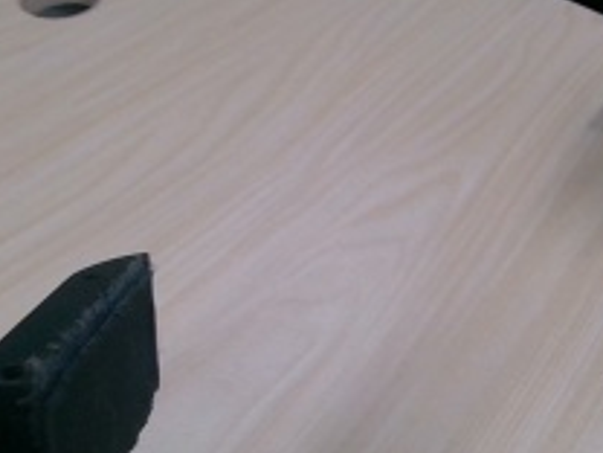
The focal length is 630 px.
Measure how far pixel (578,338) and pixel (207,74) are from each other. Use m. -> Somewhere around 0.249 metres.
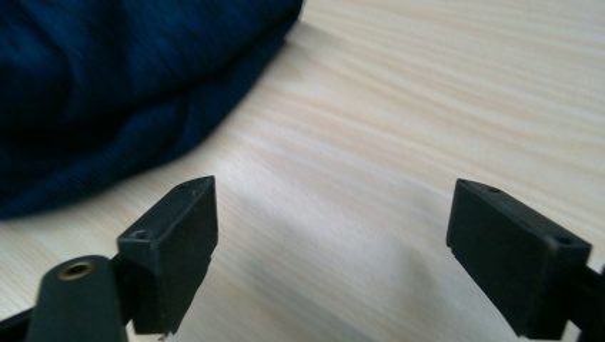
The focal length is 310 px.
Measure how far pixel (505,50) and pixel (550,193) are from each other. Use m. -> Somewhere around 0.091 metres.
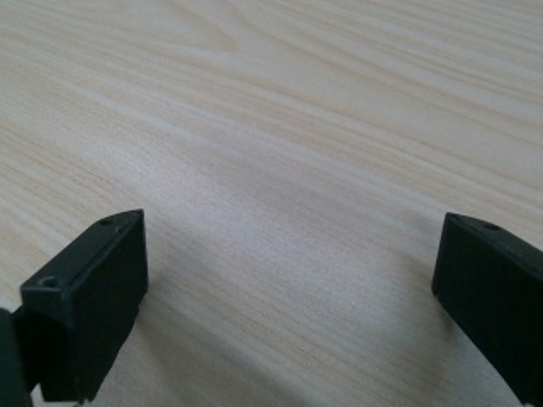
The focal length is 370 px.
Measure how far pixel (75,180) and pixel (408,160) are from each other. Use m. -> Somewhere around 0.112 metres.
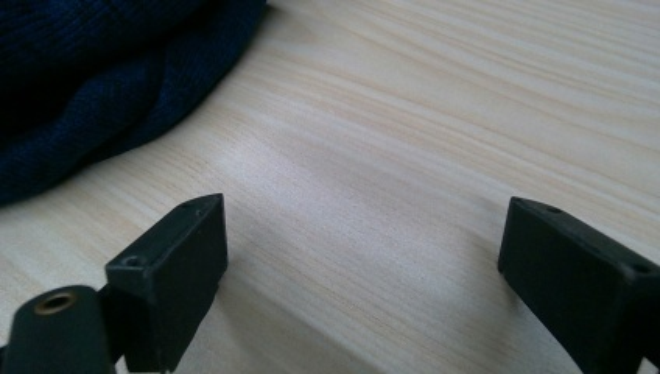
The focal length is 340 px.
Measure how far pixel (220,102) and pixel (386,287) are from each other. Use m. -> Somewhere around 0.094 metres.
